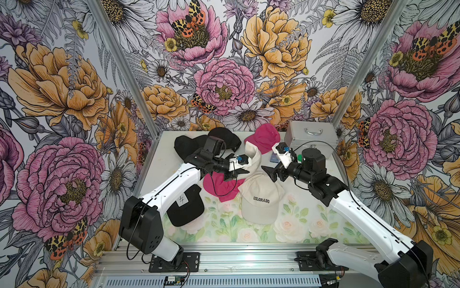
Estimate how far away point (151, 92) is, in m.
1.040
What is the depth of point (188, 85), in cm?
100.7
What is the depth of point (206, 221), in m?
0.867
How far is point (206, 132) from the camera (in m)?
1.271
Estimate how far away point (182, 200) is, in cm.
87.8
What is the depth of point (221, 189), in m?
0.943
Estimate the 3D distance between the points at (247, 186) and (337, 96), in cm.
75.1
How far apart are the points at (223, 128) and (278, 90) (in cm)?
43.8
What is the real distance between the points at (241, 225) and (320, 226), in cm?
37.1
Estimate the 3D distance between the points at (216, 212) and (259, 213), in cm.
21.0
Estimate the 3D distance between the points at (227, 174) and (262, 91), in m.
0.570
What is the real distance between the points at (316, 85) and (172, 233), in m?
1.062
